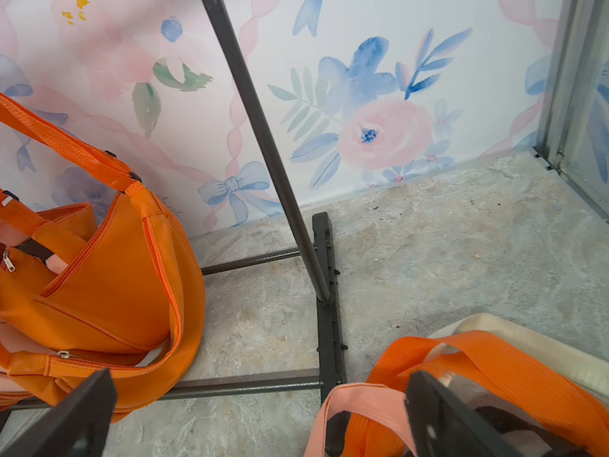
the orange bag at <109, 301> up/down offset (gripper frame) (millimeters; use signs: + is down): 185
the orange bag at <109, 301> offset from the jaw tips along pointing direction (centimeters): 24.5
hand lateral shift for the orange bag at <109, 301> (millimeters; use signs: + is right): -205
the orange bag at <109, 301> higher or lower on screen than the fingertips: higher
